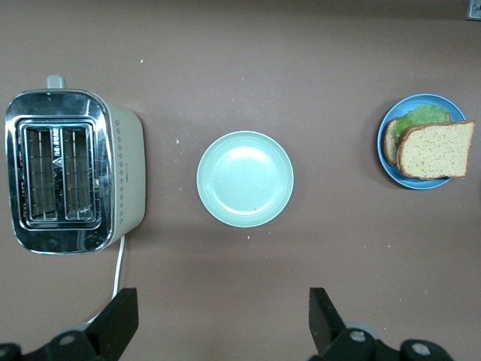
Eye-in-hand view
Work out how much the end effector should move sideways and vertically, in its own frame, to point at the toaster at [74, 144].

The gripper should go 249 mm to the left and 97 mm up.

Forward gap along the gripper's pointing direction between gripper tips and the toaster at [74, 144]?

Estimated 289 mm.

